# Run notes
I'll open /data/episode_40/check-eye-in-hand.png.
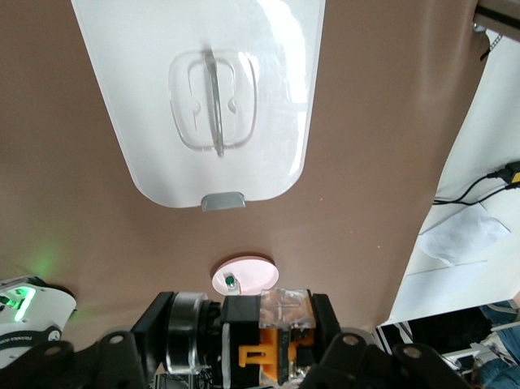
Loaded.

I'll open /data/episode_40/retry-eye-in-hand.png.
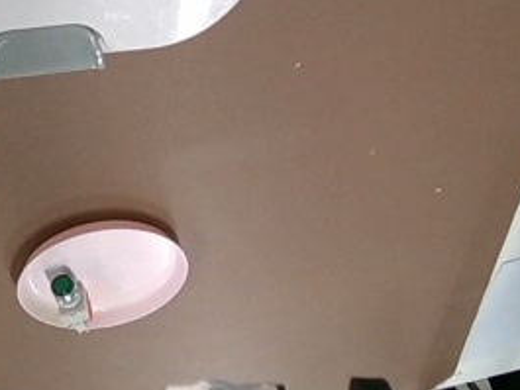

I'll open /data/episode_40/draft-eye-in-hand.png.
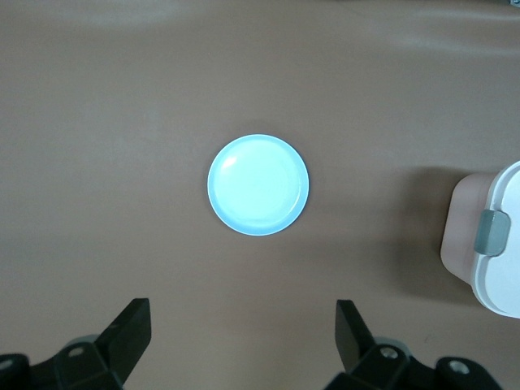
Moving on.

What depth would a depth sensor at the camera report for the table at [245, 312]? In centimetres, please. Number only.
61.5

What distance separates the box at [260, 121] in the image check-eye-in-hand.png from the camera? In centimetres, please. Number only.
38.8

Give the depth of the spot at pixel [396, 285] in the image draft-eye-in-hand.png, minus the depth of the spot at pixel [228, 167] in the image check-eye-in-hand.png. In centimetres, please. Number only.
18.9

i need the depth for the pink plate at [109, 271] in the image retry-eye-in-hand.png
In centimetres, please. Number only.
80.1

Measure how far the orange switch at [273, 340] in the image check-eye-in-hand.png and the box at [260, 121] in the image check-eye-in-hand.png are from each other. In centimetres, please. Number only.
30.2

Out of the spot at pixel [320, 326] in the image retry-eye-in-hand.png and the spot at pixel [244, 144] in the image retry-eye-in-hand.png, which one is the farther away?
spot at pixel [320, 326] in the image retry-eye-in-hand.png

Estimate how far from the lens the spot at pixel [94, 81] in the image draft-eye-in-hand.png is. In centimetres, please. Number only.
57.9

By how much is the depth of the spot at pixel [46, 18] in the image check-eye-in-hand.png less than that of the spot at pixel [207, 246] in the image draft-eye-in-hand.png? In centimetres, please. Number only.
20.1

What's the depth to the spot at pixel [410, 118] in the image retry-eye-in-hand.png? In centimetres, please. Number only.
76.2

